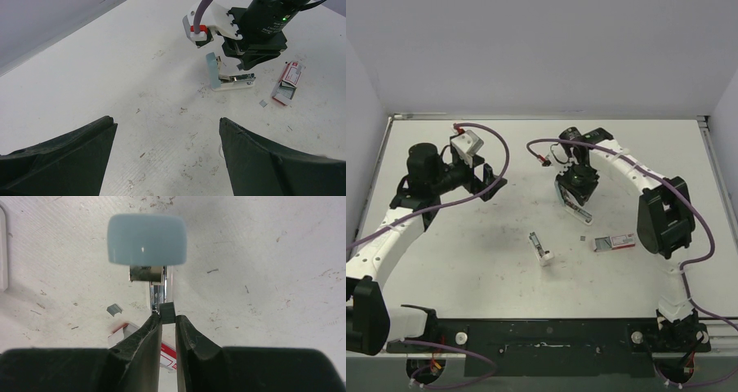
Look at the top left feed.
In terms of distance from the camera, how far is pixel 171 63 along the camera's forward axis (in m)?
0.435

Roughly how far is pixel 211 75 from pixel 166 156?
0.182m

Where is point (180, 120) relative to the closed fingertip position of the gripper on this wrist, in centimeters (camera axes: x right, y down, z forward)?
(2.3, 2.6, 22.6)

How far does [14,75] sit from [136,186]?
14.68 inches

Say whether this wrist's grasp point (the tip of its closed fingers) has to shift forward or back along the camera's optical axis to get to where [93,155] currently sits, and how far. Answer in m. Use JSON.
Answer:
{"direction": "back", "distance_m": 0.041}

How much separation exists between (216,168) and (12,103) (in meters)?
0.442

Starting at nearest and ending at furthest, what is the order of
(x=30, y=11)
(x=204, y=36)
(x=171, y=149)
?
(x=204, y=36), (x=171, y=149), (x=30, y=11)

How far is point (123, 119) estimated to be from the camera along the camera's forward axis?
37.0 cm

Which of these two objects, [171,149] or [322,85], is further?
[322,85]

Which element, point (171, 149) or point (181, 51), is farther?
point (181, 51)

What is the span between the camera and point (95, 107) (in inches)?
14.84

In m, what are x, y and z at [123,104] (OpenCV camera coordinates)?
(-0.105, 0.008, 0.384)

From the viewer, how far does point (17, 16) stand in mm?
388

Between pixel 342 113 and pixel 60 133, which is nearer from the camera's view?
pixel 60 133

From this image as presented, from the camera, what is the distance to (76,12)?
475 millimetres

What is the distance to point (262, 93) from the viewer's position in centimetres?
41.4

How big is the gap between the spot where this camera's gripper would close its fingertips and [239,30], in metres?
0.188

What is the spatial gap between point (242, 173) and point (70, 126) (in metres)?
0.358

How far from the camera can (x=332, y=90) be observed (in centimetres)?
42.8

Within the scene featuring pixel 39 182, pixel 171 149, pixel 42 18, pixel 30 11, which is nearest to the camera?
pixel 39 182

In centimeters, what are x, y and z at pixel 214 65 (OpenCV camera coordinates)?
(7.8, -6.4, 32.2)

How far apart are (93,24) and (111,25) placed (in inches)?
1.97

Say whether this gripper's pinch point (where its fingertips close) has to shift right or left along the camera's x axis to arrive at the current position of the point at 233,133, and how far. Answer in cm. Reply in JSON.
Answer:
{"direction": "right", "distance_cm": 4.5}

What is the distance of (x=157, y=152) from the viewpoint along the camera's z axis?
345mm

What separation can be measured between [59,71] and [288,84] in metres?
0.537

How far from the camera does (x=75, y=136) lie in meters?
0.095

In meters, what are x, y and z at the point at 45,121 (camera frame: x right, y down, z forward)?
(-0.260, 0.044, 0.359)
